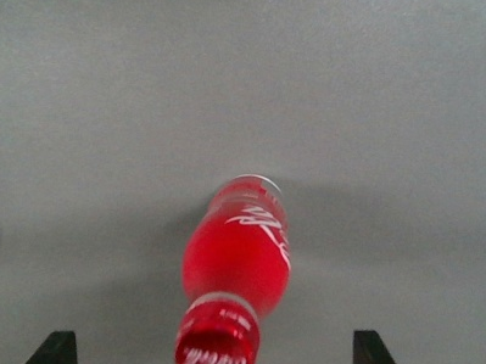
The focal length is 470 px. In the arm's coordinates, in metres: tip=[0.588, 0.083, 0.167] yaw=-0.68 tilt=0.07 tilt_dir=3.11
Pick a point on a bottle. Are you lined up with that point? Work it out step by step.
Bottle: at (236, 252)
Spot straight below the gripper: (209, 339)
Offset right in the image: about 0.006 m
Offset up in the image: about 0.014 m
Image right, in the arm's axes = (cos(yaw), sin(yaw)) = (cos(-0.68), sin(-0.68)) = (0.778, -0.629)
Image up, in the arm's axes = (-sin(yaw), cos(yaw)) = (0.629, 0.778)
Move = offset right * image right + offset up * image up = 0.006 * (0.778, -0.629) + 0.014 * (0.629, 0.778) = (0.013, 0.007) m
Target = tip + move = (0.588, 0.083) + (0.013, 0.007) = (0.601, 0.090) m
Distance to move = sqrt(0.013^2 + 0.007^2) = 0.015 m
Lined up (within 0.02 m)? 0.015 < 0.02, so yes
